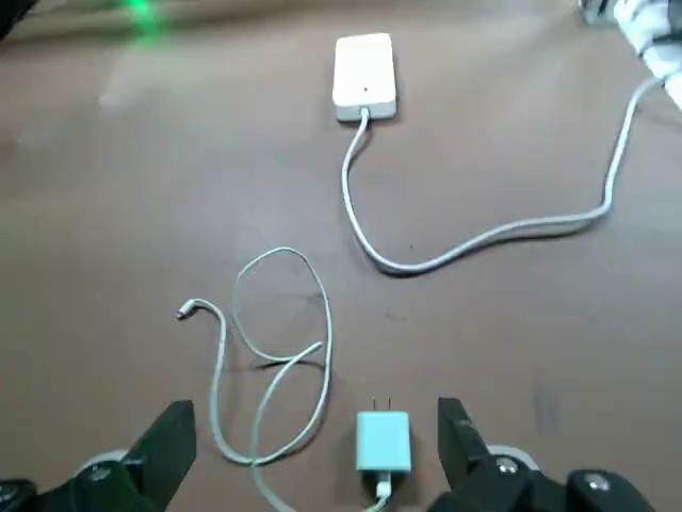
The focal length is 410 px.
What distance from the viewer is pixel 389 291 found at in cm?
42.3

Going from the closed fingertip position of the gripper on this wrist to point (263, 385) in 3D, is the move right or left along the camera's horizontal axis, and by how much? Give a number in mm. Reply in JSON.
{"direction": "left", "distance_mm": 65}

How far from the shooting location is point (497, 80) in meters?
0.603

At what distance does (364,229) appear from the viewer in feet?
1.551

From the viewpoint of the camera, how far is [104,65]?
778 millimetres

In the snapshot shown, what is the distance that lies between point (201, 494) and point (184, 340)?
0.145 meters

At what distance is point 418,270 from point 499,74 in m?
0.374

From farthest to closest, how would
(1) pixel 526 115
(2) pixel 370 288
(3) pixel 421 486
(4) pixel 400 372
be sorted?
(1) pixel 526 115 → (2) pixel 370 288 → (4) pixel 400 372 → (3) pixel 421 486

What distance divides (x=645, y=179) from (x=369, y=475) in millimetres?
439

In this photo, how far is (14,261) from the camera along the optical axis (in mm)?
511

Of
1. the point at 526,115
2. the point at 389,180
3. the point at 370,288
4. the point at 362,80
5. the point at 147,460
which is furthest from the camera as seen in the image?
the point at 362,80

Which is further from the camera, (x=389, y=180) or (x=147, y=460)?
(x=389, y=180)

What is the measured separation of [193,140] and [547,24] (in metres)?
0.601

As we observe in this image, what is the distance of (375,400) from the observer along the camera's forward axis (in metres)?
0.362

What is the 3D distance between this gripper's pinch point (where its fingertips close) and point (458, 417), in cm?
5.6

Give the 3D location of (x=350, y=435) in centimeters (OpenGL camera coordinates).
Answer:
(0.6, -15.1, -34.8)

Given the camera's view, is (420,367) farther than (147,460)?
Yes

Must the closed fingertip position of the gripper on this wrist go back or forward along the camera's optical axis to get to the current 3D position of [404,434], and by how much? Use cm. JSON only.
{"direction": "forward", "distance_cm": 16.5}

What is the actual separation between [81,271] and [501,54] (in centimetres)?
66.9

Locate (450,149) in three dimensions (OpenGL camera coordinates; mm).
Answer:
(139, 139, -531)

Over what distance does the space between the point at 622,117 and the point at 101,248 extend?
680mm

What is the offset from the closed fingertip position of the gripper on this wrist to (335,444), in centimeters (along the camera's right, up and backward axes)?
(0.2, -10.2, -19.0)

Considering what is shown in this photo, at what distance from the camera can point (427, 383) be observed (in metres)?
0.365

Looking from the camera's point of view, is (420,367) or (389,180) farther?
(389,180)

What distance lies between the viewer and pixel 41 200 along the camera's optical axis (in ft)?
1.883

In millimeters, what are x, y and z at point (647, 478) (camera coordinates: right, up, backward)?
(226, -163, -304)

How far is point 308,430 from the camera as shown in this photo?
13.91 inches
